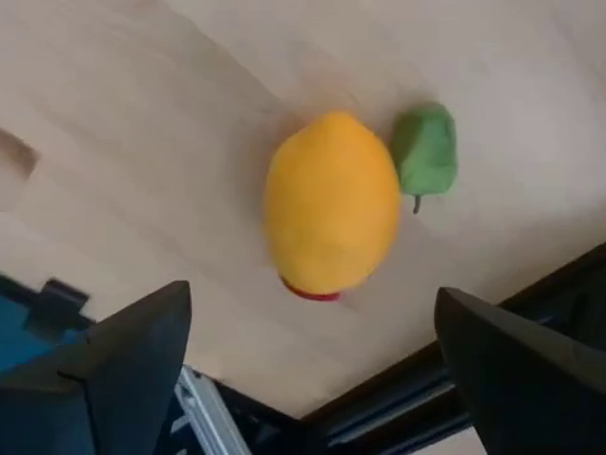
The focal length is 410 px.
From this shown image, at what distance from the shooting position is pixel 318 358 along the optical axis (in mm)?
276

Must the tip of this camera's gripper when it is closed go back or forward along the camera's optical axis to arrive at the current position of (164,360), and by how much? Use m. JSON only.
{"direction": "back", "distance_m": 0.026}

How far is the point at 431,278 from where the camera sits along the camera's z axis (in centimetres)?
23.7

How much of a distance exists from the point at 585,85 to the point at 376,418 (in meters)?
0.237

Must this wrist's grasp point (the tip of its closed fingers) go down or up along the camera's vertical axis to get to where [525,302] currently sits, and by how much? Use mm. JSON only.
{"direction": "down", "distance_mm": 24}

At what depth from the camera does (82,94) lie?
0.552 ft

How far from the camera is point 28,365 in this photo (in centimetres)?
5.9

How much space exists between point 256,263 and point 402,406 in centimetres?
15.1

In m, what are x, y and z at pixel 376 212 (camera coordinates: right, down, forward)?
(0.028, -0.005, 0.157)

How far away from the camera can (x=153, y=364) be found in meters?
0.078

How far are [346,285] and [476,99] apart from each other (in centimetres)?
9.6

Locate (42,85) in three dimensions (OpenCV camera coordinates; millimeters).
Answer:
(-110, -60, 165)

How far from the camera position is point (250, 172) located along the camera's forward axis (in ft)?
0.635

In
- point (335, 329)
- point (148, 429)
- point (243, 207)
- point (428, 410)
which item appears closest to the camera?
point (148, 429)

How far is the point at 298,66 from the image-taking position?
0.166 meters

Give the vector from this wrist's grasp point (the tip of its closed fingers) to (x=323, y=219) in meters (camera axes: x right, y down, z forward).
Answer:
(0.003, -0.022, 0.043)

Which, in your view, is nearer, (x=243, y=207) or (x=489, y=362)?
(x=489, y=362)

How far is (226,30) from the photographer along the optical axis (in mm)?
157

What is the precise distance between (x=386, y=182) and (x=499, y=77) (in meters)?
0.067

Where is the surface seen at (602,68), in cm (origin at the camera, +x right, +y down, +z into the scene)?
(12.1, -6.4, 17.2)

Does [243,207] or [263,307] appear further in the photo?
[263,307]

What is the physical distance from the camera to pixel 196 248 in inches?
8.59

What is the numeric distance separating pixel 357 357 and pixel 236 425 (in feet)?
0.360

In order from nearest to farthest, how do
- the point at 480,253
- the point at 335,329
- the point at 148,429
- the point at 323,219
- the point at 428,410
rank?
the point at 148,429
the point at 323,219
the point at 480,253
the point at 335,329
the point at 428,410

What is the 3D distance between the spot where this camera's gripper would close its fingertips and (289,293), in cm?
13.4

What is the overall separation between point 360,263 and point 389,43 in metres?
0.087

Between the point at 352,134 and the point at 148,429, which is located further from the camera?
the point at 352,134
